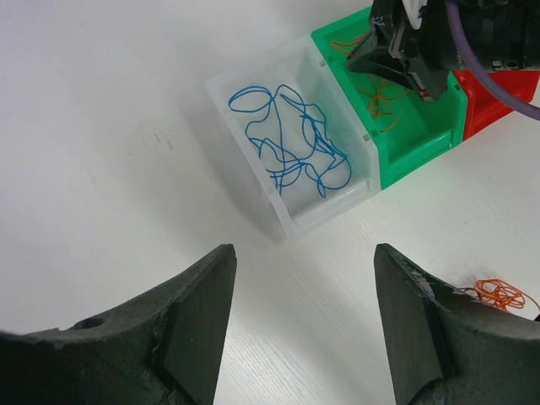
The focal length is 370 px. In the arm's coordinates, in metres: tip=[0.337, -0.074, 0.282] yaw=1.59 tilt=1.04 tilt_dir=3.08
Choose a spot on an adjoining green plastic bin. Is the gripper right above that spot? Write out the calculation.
Adjoining green plastic bin: at (428, 130)
Going straight down, the gripper lands at: (276, 256)
Gap right in the image ~ 0.191 m
Gap up in the image ~ 0.156 m
Image right, in the arm's axes = (cos(yaw), sin(yaw)) = (cos(1.59), sin(1.59)) = (-0.019, 1.000)
Image up, in the arm's axes = (-sin(yaw), cos(yaw)) = (-1.000, -0.019)
Move = gap right * image right + gap up * image up = 0.191 * (-0.019, 1.000) + 0.156 * (-1.000, -0.019) = (-0.160, 0.188) m
New position = tip + move = (0.337, -0.074) + (-0.160, 0.188) = (0.177, 0.114) m
Distance to move = sqrt((-0.160)**2 + 0.188**2) = 0.247 m
Lined up (within 0.02 m)? 0.247 >= 0.02, so no
